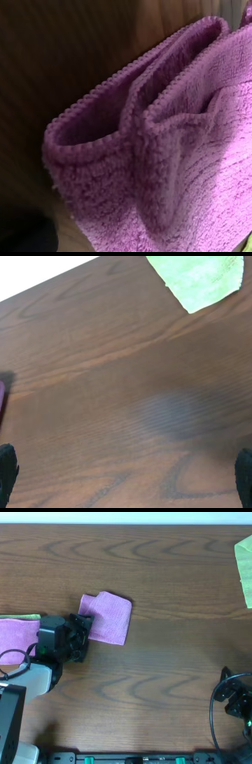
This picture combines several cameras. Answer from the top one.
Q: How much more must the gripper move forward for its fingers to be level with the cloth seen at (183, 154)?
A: 1.1 centimetres or so.
